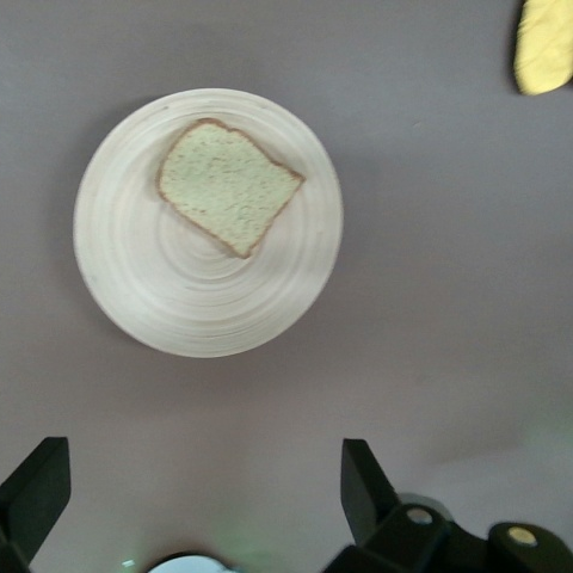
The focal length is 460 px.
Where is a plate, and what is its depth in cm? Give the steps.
Position in the image: (162, 279)
Edge pixels: (208, 88), (208, 357)
Size in pixels = 357 − 88 = 269 px
True size ≈ 29.8 cm
Distance from the camera = focal length × true size / size in pixels = 460 × 29.8 / 269 = 51.0 cm
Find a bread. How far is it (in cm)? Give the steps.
Position in the image: (219, 178)
Edge pixels: (173, 144), (273, 218)
Size in pixels = √((273 − 173)² + (218 − 144)²) = 124 px
True size ≈ 13.8 cm
Distance from the camera = focal length × true size / size in pixels = 460 × 13.8 / 124 = 51.2 cm
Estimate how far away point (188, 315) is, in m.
0.555
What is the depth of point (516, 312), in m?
0.718
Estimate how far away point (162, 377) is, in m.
0.601
